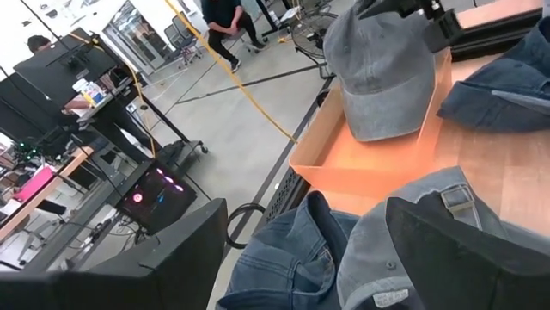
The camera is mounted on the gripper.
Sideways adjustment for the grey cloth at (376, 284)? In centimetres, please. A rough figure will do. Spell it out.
Seven centimetres to the right.
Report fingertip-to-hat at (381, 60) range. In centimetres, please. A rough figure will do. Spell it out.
Thirty-five centimetres.
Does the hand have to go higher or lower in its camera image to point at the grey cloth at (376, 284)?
Down.
